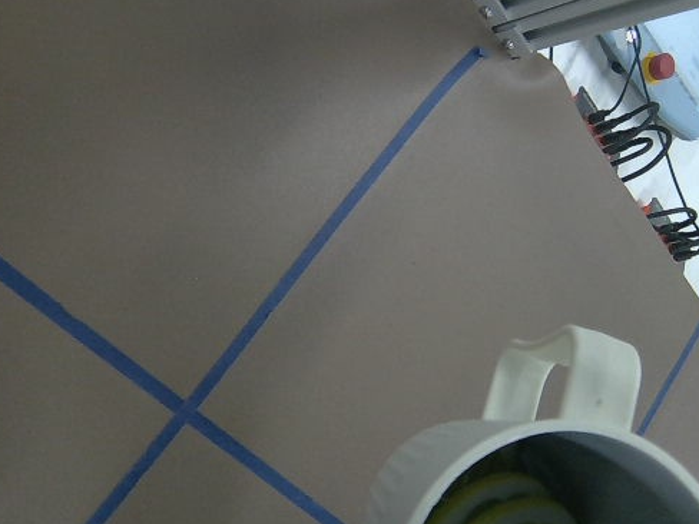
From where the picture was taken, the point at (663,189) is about 0.809m away.
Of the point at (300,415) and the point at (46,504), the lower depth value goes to the point at (46,504).
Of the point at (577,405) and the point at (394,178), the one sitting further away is the point at (394,178).
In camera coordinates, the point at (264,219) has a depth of 0.445m.
